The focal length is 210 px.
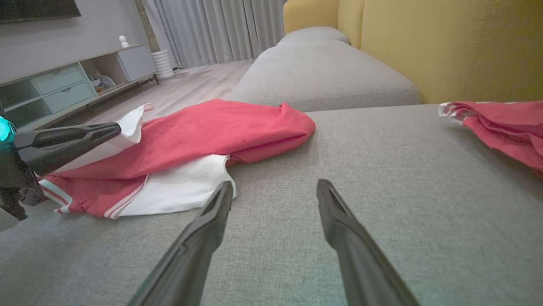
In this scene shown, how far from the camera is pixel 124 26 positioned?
2524 millimetres

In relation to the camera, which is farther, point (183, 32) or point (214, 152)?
point (183, 32)

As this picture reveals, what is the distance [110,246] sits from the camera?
0.179 metres

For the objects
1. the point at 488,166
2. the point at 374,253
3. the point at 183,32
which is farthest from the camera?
the point at 183,32

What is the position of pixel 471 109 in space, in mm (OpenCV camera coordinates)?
(210, -63, 211)

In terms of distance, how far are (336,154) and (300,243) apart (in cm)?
12.0

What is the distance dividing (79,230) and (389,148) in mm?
333

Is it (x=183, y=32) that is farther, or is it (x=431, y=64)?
(x=183, y=32)

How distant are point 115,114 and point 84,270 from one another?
2228 mm

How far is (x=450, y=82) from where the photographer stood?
0.460 metres

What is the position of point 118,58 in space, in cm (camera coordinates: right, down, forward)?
(-161.4, -116.6, 214.1)

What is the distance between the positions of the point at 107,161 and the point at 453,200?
343mm

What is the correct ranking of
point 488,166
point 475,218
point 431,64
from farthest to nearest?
point 431,64, point 488,166, point 475,218

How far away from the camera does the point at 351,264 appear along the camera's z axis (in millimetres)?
69

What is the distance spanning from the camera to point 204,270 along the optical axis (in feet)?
0.233

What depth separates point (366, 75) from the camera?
1.872ft

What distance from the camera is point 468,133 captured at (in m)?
0.241

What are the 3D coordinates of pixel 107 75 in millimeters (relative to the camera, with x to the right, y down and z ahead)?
(-1813, -1037, 2250)

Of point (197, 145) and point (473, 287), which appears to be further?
point (197, 145)

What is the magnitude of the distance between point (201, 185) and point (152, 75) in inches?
121.35

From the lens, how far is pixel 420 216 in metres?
0.159

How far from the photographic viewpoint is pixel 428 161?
0.208m

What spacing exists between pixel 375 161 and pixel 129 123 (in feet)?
0.946
